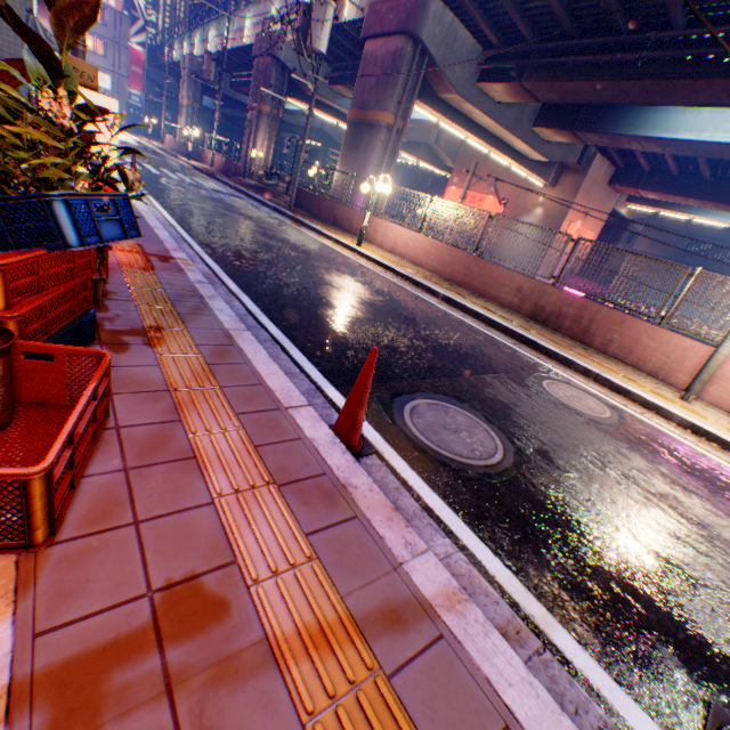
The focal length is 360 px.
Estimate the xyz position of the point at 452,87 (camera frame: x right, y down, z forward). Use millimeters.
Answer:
(3989, -12698, 16688)

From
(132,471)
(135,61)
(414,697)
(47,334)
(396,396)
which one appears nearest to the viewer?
(414,697)

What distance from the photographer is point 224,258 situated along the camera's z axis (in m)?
6.86

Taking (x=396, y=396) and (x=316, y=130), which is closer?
(x=396, y=396)

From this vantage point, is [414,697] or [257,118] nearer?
[414,697]

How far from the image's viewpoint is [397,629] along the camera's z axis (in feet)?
5.08

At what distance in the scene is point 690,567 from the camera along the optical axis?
2863 millimetres

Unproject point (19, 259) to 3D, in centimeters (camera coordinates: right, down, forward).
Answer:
(-172, -53, 182)

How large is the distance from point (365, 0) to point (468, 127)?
305 inches

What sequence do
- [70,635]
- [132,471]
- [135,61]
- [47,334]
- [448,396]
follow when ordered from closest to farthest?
[70,635], [132,471], [47,334], [448,396], [135,61]

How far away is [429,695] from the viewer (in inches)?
53.8

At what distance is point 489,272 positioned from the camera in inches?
419

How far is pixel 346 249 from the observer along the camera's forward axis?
41.7 ft

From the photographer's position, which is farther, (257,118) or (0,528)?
(257,118)

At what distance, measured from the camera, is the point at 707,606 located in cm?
254

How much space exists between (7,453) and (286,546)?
1366 millimetres

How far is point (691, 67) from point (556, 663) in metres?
17.2

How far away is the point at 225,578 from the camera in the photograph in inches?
59.7

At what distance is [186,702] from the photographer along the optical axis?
45.3 inches

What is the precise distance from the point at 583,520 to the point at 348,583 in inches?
90.5

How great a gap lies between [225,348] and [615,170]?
112 feet

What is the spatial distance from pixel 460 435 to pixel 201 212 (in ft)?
33.9

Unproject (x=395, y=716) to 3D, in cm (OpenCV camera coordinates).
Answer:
(11, 123, 127)
